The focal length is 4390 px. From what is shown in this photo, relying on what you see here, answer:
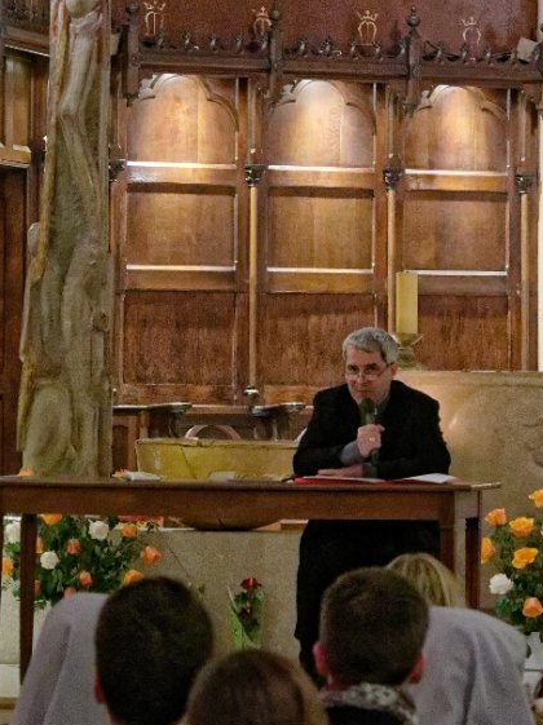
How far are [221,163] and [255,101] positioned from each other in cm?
49

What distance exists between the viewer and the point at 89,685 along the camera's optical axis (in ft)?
31.3

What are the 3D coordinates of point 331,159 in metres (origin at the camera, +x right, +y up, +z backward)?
(0.41, 1.39, -30.05)

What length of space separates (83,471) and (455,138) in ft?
40.5

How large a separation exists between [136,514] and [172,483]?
15.8 inches

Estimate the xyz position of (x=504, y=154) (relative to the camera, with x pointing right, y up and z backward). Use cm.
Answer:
(162, 144, -3048)

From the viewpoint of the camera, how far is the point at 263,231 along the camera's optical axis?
98.2 ft

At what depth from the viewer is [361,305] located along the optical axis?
30156 mm

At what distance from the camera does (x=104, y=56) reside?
18.9 meters

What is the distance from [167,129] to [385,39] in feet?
6.32

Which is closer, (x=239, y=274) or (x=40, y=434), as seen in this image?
(x=40, y=434)

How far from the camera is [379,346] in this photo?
50.4 ft

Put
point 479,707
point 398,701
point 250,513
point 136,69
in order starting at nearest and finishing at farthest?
point 398,701, point 479,707, point 250,513, point 136,69

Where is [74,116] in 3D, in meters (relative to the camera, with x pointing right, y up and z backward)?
(-0.84, 1.04, -18.62)

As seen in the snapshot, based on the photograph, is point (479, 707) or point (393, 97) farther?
point (393, 97)

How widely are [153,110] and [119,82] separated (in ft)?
2.30

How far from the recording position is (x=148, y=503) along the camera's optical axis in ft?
52.6

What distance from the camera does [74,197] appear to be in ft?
60.9

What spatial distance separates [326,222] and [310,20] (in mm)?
1576

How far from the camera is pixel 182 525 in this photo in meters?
20.3

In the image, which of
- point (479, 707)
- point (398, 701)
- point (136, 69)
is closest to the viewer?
point (398, 701)

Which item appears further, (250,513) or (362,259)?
(362,259)

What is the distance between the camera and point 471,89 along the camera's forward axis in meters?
30.4
